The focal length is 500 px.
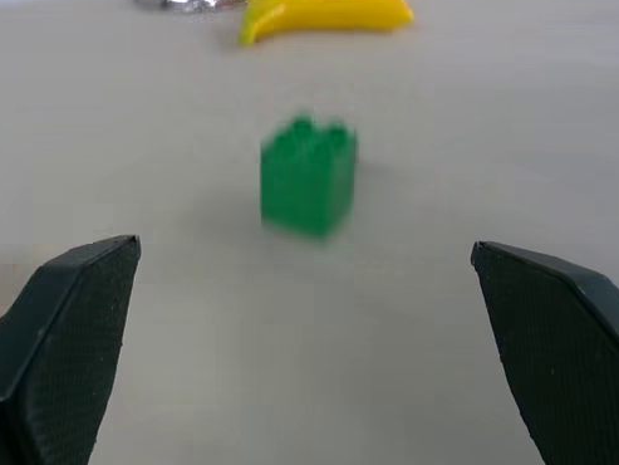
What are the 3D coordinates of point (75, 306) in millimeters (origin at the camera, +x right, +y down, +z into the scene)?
(-33, 10, 68)

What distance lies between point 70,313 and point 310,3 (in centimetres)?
41.1

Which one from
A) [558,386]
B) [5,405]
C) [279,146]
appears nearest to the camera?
[5,405]

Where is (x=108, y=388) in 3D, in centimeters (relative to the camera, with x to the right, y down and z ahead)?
(-3.4, 2.7, 8.2)

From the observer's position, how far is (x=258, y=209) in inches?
9.04

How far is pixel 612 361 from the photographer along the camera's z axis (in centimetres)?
6.6

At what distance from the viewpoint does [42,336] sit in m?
0.060

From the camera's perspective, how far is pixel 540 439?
81 millimetres

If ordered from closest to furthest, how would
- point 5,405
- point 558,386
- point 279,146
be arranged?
point 5,405, point 558,386, point 279,146

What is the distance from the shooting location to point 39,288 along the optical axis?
2.67 inches

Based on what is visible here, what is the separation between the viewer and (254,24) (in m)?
0.414

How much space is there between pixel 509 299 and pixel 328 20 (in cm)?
39.2

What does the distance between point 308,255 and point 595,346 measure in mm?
142

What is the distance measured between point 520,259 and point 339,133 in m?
0.129

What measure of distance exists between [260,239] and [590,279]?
14.9cm

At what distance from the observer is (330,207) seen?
0.671 feet

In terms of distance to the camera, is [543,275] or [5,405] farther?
[543,275]

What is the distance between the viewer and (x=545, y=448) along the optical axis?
0.080 meters

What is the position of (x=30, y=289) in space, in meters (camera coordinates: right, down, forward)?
(-0.040, 0.008, 0.068)

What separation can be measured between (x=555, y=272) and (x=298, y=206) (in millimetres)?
134

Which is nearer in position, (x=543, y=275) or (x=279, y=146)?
(x=543, y=275)

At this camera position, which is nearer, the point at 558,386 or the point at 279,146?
the point at 558,386

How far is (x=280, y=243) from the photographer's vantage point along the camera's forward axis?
0.212 m
